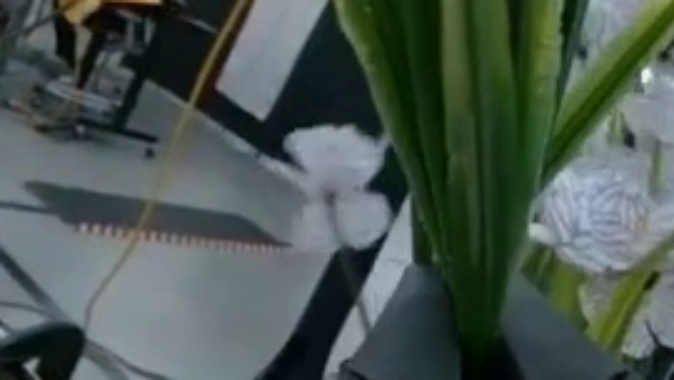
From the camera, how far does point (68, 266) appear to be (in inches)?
113.79

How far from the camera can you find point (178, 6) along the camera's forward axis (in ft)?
11.905

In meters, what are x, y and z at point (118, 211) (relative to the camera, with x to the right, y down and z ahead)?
(-0.942, 0.089, 3.559)

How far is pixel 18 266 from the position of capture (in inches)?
106.94

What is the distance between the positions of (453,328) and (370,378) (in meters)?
0.015

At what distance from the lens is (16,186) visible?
10.722 ft

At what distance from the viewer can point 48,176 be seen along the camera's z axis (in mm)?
3581

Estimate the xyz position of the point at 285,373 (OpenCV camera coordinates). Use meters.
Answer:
(-0.171, 0.627, 2.805)

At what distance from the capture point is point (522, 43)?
91mm

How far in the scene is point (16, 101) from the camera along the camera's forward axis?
4.128m

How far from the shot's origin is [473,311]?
87 mm

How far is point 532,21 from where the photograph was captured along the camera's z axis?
0.090 metres

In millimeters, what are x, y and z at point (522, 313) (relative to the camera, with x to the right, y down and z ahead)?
(20, 13, 87)
